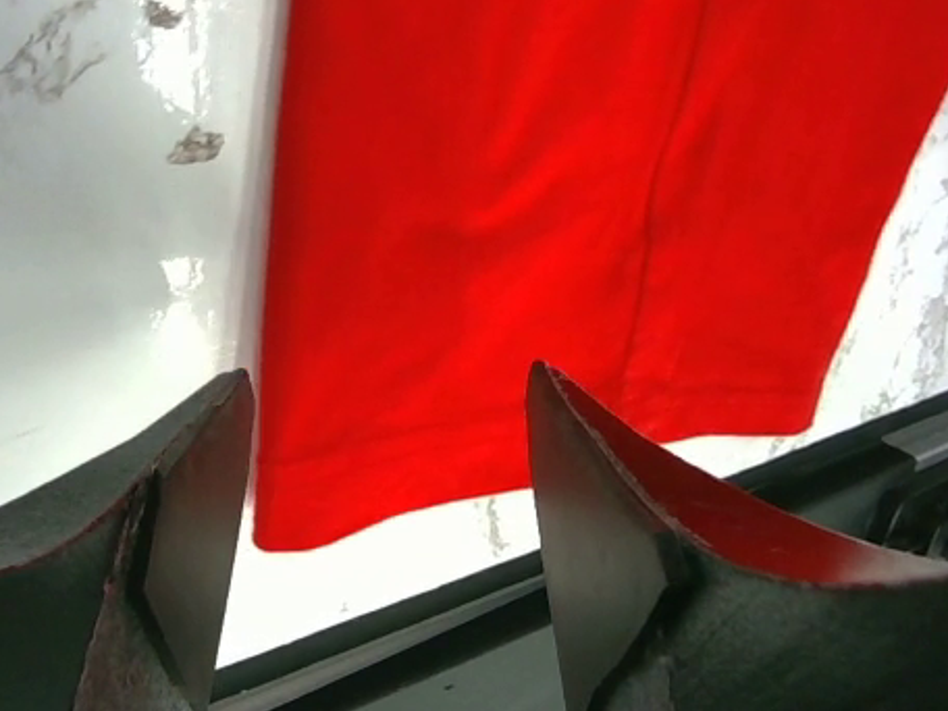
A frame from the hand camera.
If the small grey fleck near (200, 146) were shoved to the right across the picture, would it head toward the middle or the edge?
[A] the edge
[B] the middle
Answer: [B]
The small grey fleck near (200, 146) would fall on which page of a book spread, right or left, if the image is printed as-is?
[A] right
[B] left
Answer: [B]
